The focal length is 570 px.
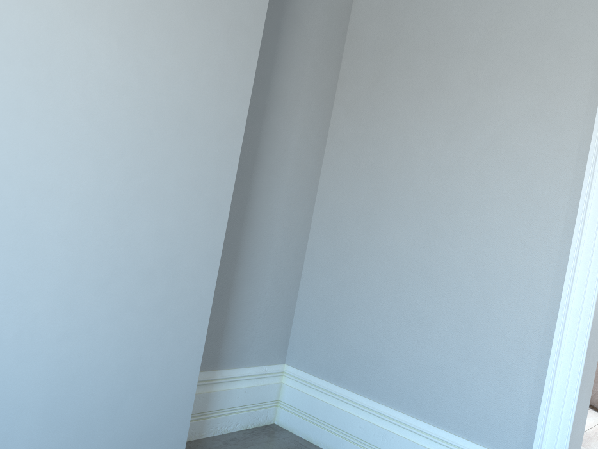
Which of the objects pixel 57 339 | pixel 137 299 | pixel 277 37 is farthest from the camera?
pixel 277 37

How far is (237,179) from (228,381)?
1114 mm

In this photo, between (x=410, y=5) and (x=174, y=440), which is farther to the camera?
(x=410, y=5)

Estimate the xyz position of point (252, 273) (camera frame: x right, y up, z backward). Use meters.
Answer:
(-0.26, -0.28, -3.20)

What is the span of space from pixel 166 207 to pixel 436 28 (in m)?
1.79

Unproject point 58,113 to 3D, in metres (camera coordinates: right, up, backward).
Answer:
(-0.84, 0.39, -2.01)

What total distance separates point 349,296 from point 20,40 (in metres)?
2.09

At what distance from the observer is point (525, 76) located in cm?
273

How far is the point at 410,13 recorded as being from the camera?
3.22 metres

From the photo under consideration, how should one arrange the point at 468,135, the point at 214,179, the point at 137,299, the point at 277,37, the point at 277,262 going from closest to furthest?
1. the point at 137,299
2. the point at 214,179
3. the point at 468,135
4. the point at 277,37
5. the point at 277,262

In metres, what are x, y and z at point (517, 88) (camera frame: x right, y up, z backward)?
(1.06, 0.66, -2.75)

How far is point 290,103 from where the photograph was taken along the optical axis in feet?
10.6

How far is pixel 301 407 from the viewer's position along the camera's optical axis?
3.33 m

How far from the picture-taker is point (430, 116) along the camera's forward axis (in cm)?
305

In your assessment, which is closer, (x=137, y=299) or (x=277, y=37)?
(x=137, y=299)

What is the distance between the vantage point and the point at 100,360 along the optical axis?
2258 mm

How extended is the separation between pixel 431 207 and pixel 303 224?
828 mm

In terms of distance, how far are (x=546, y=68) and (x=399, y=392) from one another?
177cm

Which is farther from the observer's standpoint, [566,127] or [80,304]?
[566,127]

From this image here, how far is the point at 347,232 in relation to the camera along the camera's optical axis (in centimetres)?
332

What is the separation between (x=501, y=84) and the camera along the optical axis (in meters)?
2.81

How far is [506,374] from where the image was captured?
262cm

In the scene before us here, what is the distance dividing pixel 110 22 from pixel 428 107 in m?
1.70
